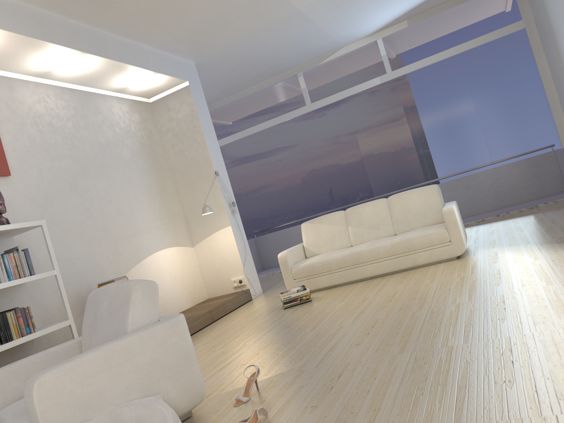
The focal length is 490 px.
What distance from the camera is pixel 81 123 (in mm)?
5826

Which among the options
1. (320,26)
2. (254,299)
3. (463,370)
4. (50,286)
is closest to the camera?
(463,370)

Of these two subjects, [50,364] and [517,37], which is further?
[517,37]

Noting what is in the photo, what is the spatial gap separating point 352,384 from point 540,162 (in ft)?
21.4

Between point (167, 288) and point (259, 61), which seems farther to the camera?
point (259, 61)

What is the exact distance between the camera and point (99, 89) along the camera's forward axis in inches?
248

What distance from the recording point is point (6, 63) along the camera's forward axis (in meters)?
4.89

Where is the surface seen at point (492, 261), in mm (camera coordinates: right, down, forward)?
(1990, 472, 4627)

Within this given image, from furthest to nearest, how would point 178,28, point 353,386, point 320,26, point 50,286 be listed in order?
point 320,26, point 178,28, point 50,286, point 353,386

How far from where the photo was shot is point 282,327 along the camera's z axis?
4.47 m

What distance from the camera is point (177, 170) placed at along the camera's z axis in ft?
23.5

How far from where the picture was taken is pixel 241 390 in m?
2.82

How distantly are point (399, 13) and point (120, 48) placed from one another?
4.47m

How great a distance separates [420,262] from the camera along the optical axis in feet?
17.7

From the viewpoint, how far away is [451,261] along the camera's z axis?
5.26 meters

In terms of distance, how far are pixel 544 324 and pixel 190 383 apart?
1.94 m

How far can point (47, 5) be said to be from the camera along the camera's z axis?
4.72 metres

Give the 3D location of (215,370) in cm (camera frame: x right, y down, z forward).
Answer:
(-50, 119, 365)

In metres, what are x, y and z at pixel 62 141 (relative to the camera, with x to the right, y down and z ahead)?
(-2.46, -0.78, 5.48)

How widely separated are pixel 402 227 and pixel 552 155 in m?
3.35

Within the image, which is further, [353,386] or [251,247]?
[251,247]

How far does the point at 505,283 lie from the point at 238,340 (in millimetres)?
2322

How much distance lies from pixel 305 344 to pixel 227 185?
3.89m
